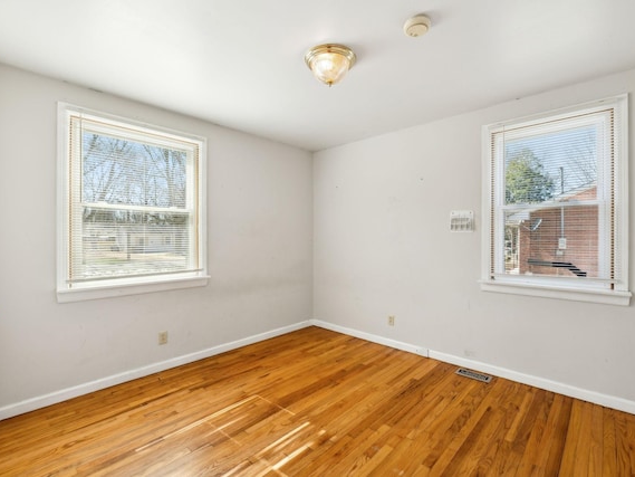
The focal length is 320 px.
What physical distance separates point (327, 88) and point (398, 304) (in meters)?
2.41

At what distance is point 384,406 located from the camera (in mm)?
2467

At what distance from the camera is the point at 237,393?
269cm

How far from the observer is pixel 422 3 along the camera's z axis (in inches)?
66.0

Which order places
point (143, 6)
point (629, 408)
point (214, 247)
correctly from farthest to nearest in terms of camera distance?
point (214, 247) > point (629, 408) > point (143, 6)

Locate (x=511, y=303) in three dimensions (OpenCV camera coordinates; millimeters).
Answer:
(1769, 588, 2862)

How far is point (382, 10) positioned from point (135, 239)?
8.86 ft

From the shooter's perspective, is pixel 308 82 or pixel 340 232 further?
pixel 340 232

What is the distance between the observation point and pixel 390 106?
9.86 ft

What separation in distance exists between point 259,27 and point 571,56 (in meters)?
2.09

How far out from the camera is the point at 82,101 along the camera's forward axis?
2674 mm

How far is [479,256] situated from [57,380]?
3733mm

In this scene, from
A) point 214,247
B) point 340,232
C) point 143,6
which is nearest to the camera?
point 143,6

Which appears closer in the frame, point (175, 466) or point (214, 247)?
point (175, 466)

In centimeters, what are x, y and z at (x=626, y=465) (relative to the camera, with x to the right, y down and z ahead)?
(178, 131, 179)

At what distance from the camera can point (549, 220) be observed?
2.70m

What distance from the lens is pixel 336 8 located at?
1.73m

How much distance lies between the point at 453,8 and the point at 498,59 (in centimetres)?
72

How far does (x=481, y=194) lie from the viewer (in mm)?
3032

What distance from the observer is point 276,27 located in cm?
191

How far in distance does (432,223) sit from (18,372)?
3708mm

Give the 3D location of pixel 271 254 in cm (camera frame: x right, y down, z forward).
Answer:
(-58, 20, 411)

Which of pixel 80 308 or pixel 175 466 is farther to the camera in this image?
pixel 80 308
